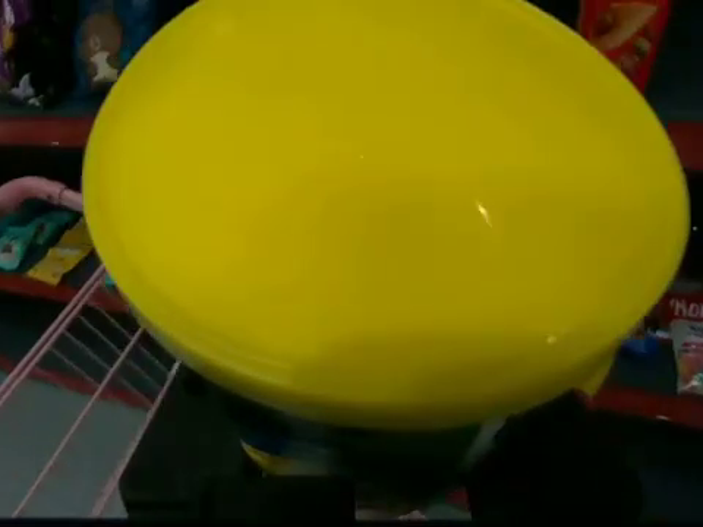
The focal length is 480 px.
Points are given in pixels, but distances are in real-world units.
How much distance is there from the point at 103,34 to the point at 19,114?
0.746 feet

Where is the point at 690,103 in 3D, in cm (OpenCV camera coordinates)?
(31.8, -15.1, 47.2)

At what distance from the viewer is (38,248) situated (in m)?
1.121

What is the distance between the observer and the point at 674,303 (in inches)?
29.76

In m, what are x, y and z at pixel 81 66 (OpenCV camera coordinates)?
(-0.435, -0.318, 0.740)

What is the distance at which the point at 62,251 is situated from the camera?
109.5cm

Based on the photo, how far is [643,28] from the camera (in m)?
0.439

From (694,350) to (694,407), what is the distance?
8.0 centimetres

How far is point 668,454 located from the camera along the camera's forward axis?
3.284 feet

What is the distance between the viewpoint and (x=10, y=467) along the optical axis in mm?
1332

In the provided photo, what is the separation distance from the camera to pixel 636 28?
44.0cm

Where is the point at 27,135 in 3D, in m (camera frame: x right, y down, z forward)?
(-0.546, -0.216, 0.765)

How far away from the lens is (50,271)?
1054 mm

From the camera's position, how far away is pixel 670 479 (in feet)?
3.204
